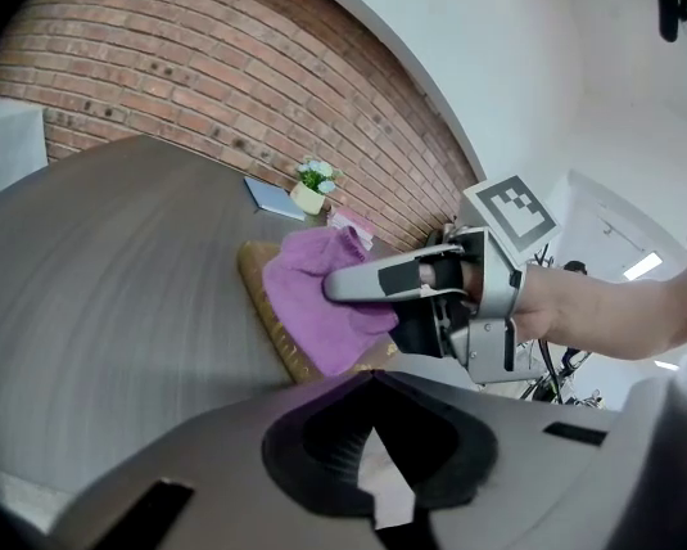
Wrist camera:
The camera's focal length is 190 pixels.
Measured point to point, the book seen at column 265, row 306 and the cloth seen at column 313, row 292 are 8.4 cm apart.
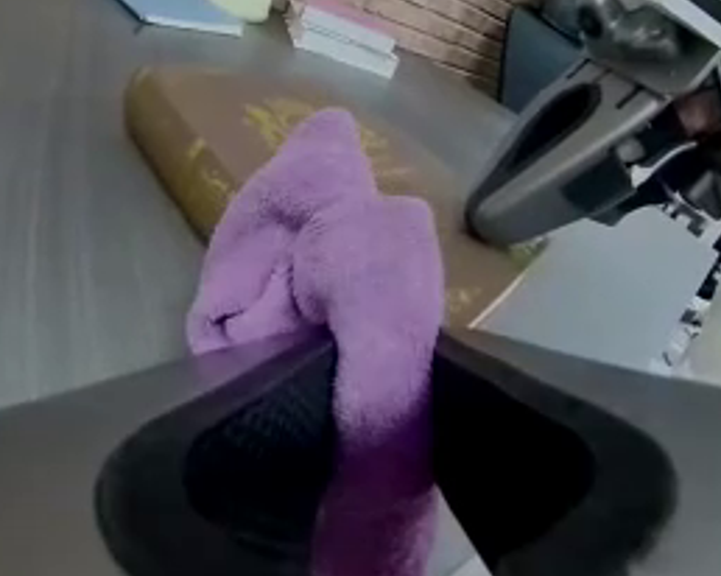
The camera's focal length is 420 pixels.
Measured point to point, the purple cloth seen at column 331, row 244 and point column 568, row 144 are 12.8 cm apart.
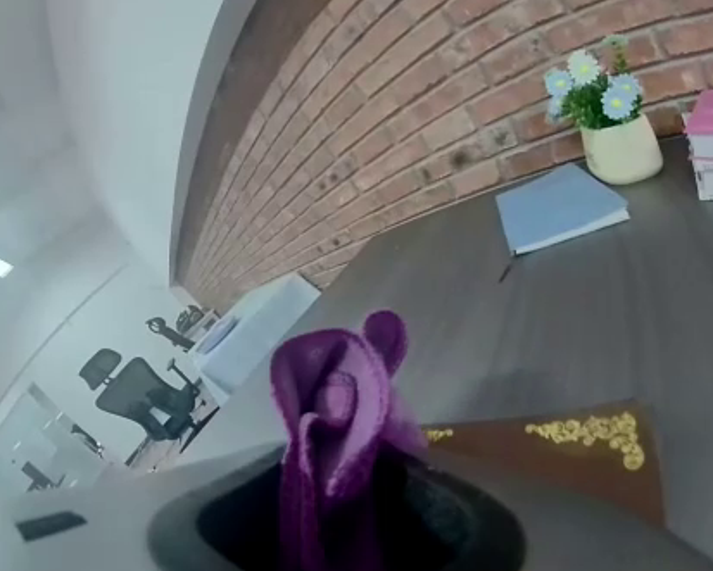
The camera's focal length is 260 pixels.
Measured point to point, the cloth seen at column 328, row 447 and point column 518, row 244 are 32.7 cm apart.
